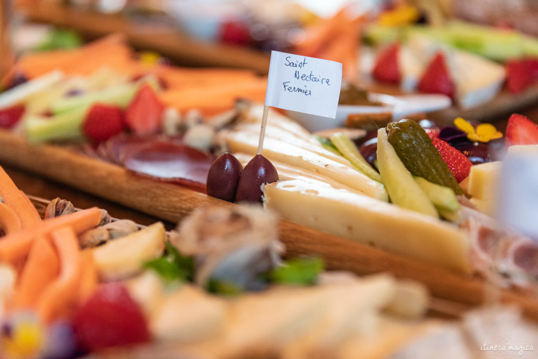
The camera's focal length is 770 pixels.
[request] the strawberry at pixel (x=110, y=319) how wide
Measure in inches. Roughly is fine. Digits only.
[reply] 1
[request] Determine whether the cucumber stick at pixel (x=401, y=180) is narrower than 1 inch. Return a boolean.
[reply] true
[request] What is the longest measurement of the cheese wedge at pixel (x=370, y=222)? Measure in inches. Roughly is fine. Digits only.
[reply] 4
[request] Determine whether the cheese wedge at pixel (x=370, y=222) is narrower than 2 inches. Return a boolean.
[reply] true
